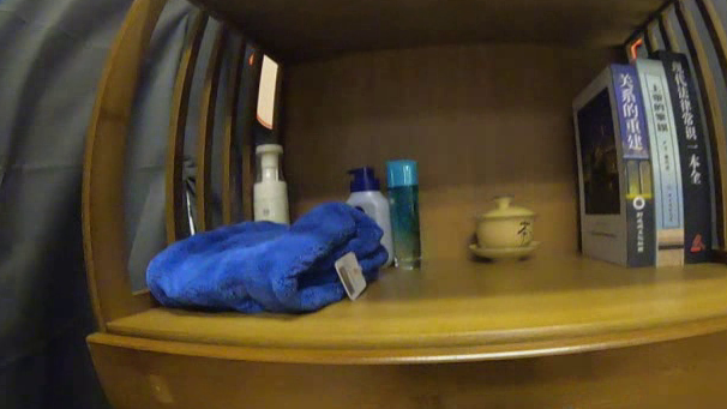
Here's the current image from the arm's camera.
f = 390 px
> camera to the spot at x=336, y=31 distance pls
53cm
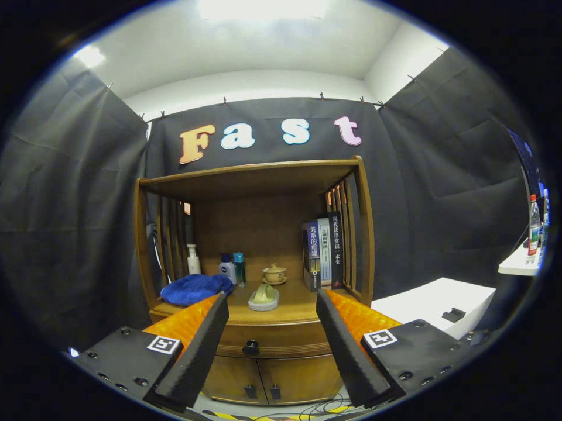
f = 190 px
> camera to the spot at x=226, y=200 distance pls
76cm
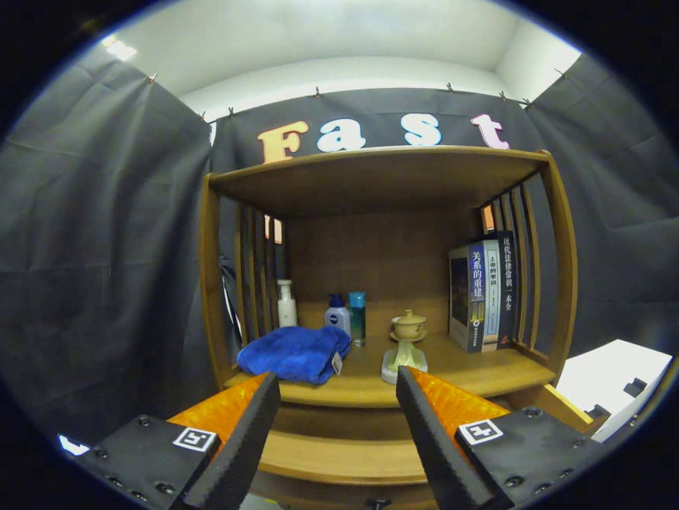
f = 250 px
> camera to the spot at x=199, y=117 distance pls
119cm
